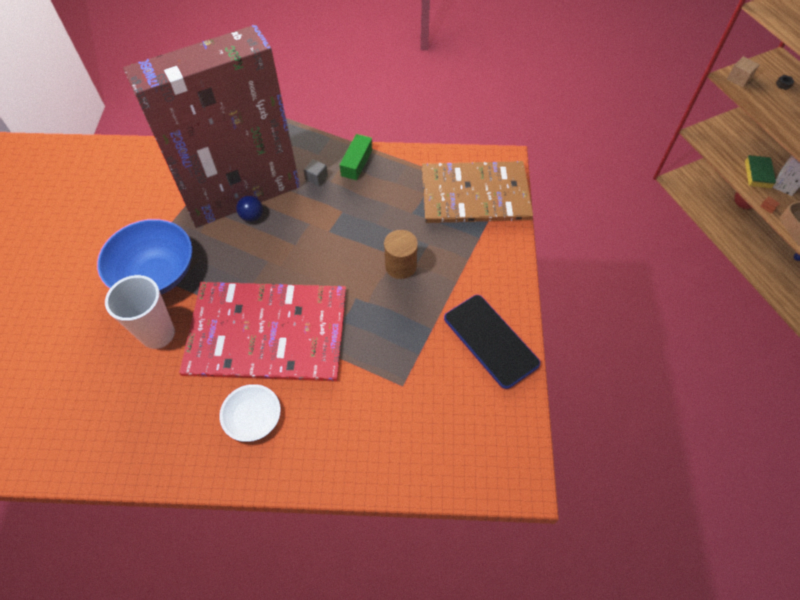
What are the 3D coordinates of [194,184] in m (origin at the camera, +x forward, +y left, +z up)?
(0.985, 0.317, 0.178)

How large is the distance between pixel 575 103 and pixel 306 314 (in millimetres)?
1902

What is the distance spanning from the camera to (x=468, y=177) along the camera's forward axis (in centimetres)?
110.0

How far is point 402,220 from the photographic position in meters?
1.067

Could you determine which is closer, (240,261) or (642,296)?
(240,261)

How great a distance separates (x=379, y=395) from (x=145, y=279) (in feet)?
1.193

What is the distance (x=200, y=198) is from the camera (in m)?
1.014

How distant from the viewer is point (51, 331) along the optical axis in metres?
0.962

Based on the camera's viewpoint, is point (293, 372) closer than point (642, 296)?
Yes

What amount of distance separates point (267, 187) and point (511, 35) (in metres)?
2.003

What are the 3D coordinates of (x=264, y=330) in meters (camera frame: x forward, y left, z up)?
(0.949, 0.201, -0.045)

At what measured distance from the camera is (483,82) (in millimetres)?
2550

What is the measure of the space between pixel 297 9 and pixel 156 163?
1.955m

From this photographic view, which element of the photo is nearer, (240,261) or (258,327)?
(258,327)

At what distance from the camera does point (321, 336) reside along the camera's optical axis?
943 mm

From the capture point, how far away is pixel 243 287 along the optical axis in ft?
3.241

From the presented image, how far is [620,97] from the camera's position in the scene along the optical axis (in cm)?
250.2
